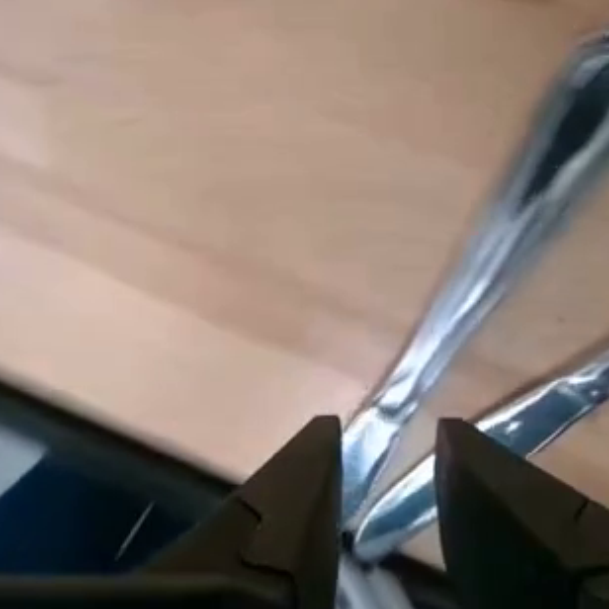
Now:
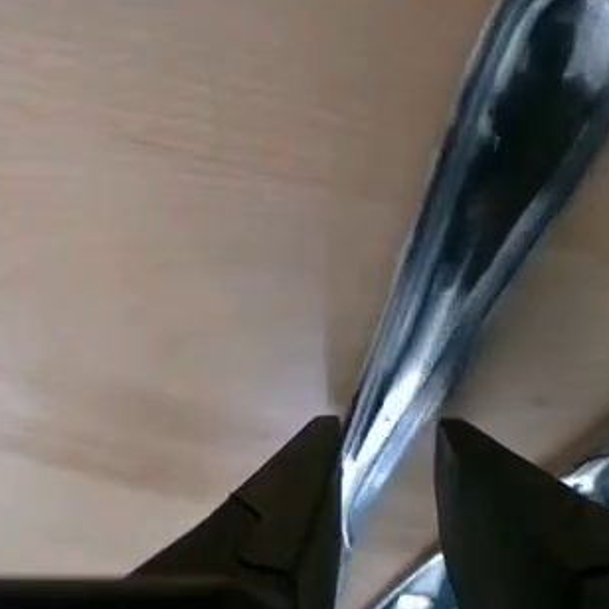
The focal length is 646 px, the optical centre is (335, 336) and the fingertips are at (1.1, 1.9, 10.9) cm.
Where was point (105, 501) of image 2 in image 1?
[242, 352]
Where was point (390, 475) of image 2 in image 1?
[450, 361]
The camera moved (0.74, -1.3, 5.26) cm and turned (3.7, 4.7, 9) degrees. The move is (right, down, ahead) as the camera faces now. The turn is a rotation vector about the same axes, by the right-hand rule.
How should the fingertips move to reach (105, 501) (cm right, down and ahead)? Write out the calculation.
Same point in image 1: (242, 352)
Lens distortion: small
Corrected for the turn = (242, 352) rotated by (-3.7, -4.7, -9) degrees = (194, 413)
Disparity in x = 194 - 105 = 89 px
Pixels from centre = 194 - 335 = -141 px
Depth = (focal length * move right - pixels from centre * move ahead) / disparity = (646 * 0.74 - (-141) * 5.26) / 89 = (478.04 - (-741.66)) / 89 = 1219.7 / 89 = 13.7 cm
Right of the camera = (x - centre x) * depth / focal length = (105 - 335) * 13.7 / 646 = -4.9 cm
Down from the camera = (y - centre y) * depth / focal length = (501 - 336) * 13.7 / 646 = 3.5 cm
Offset = (right, down, depth) - fingertips = (-4.9, 3.5, 13.7) - (1.1, 1.9, 10.9) = (-6.0, 1.6, 2.8) cm
Between the fingers? no
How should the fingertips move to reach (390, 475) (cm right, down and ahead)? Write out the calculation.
Same point in image 1: (450, 361)
Lens distortion: small
Corrected for the turn = (450, 361) rotated by (-3.7, -4.7, -9) degrees = (402, 388)
Disparity in y = 388 - 475 = -87 px
Pixels from centre = 388 - 336 = 52 px
Depth = (focal length * move down - pixels from centre * move ahead) / disparity = (646 * (-1.3) - 52 * 5.26) / (-87) = (-839.8 - 273.52) / (-87) = -1113.32 / (-87) = 12.8 cm
Right of the camera = (x - centre x) * depth / focal length = (390 - 335) * 12.8 / 646 = 1.1 cm
Down from the camera = (y - centre y) * depth / focal length = (475 - 336) * 12.8 / 646 = 2.8 cm
Offset = (right, down, depth) - fingertips = (1.1, 2.8, 12.8) - (1.1, 1.9, 10.9) = (0.0, 0.9, 1.9) cm
Between the fingers? maybe
